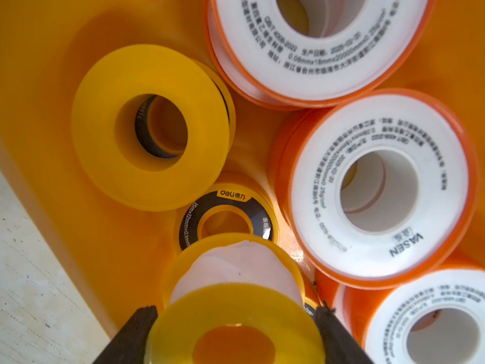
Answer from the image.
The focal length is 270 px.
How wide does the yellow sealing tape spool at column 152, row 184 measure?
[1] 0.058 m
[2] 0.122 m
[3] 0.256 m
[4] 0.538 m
[1] 0.058 m

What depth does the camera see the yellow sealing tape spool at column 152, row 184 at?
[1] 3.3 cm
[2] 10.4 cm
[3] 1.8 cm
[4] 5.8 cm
[2] 10.4 cm

